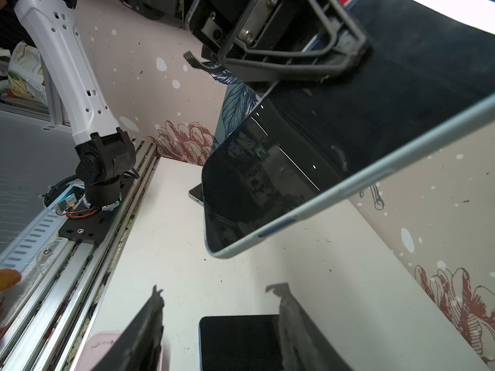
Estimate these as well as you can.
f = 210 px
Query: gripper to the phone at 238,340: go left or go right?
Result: right
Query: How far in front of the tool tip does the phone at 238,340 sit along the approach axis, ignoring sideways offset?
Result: 11.2 centimetres
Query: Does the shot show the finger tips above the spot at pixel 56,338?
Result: yes
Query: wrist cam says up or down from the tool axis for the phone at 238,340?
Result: down
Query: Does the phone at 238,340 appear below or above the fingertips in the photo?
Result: below
